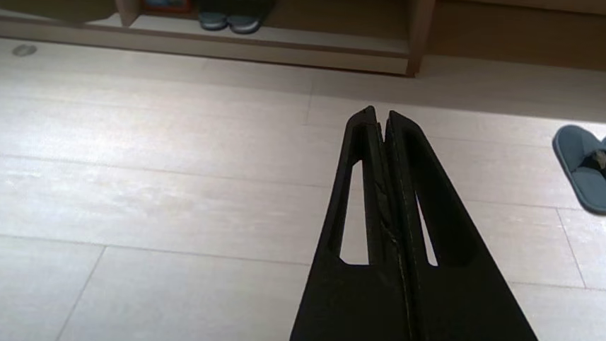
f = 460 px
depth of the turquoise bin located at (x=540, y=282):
not in frame
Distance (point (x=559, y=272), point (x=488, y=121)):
446 millimetres
